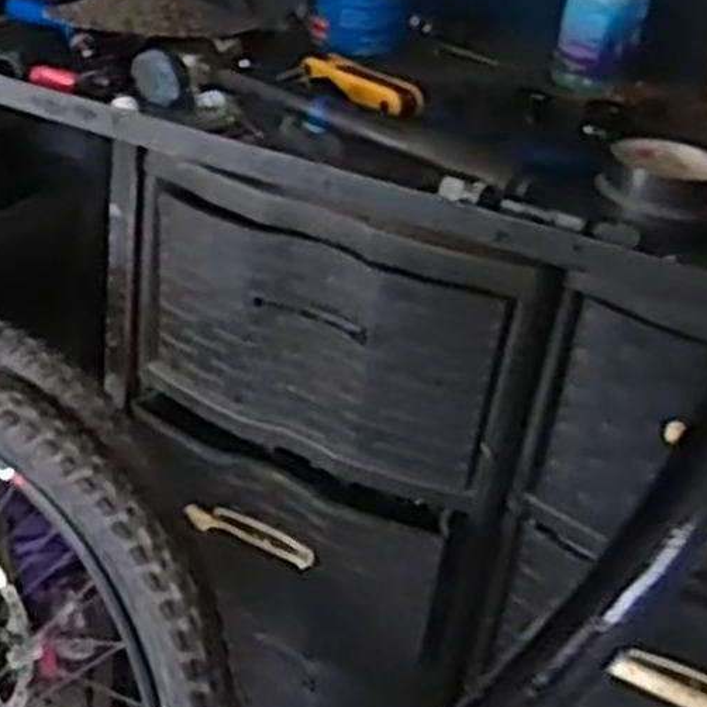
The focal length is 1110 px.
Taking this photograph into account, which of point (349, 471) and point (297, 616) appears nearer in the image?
point (349, 471)

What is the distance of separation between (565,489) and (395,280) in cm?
21.8

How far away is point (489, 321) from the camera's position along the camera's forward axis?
2.795ft

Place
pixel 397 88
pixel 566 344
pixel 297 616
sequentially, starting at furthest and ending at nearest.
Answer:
1. pixel 297 616
2. pixel 397 88
3. pixel 566 344

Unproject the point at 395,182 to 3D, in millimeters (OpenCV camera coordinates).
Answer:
(31, -132, 857)

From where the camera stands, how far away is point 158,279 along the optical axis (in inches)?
37.95

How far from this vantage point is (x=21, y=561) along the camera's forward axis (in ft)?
4.245

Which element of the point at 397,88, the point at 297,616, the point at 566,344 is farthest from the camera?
the point at 297,616

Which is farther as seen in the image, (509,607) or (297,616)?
(297,616)

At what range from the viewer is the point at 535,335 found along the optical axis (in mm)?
861

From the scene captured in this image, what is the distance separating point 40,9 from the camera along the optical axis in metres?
0.980

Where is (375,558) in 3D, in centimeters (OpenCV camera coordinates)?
(1.4, 16.4, 94.7)

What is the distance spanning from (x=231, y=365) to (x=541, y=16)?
470 millimetres

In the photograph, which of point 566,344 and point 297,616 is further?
point 297,616

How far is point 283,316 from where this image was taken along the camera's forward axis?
3.003 feet

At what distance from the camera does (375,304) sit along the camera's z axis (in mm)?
877

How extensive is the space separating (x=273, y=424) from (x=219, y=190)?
21.6cm

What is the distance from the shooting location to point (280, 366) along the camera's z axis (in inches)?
37.04

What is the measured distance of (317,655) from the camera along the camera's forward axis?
1086mm

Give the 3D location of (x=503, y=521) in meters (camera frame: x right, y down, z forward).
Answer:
(0.116, 0.132, 0.949)

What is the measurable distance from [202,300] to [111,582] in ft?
0.788

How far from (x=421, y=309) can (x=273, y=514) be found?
0.238 meters

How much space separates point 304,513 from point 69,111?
386mm
